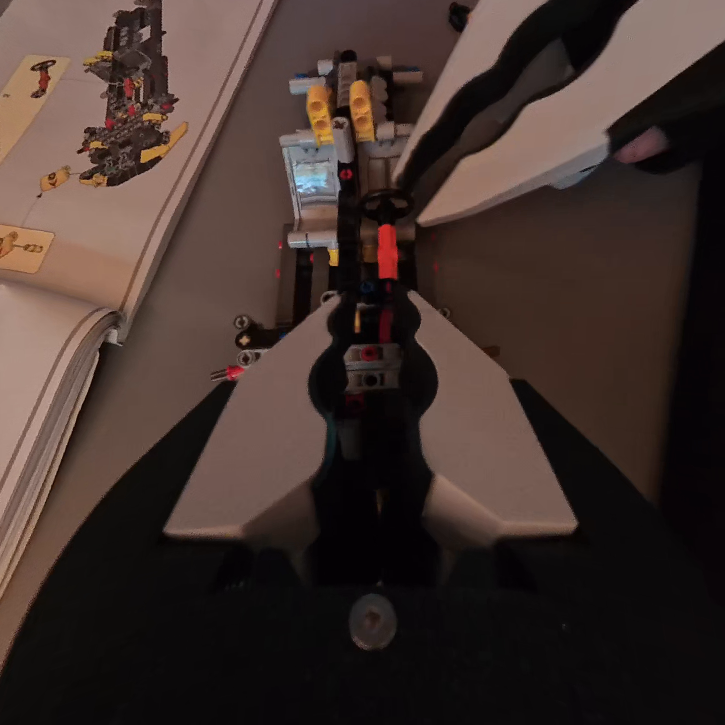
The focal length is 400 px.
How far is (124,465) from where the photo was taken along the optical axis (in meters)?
0.180

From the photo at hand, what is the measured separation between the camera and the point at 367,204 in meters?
0.160

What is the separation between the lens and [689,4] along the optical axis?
96 millimetres

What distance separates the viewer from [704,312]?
157mm

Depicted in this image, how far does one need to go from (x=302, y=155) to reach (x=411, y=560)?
0.168 m

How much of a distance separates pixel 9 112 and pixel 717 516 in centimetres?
41.3

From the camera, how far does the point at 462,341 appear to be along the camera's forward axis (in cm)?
10.7

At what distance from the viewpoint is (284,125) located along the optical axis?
22.6cm

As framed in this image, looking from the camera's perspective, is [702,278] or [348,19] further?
[348,19]

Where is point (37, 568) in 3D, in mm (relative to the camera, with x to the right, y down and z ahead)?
(-131, 83, 173)

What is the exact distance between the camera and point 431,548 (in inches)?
5.92

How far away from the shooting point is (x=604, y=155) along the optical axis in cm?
11.5

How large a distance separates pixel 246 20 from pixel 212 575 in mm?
321

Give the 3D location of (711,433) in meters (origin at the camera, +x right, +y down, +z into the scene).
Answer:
(0.127, 0.026, 0.140)

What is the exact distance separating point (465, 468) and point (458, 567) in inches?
0.74

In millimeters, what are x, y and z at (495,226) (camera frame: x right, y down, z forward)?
(67, -68, 192)

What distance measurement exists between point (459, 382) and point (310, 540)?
47mm

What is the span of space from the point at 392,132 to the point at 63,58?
255 mm

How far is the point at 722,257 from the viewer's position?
0.522 feet
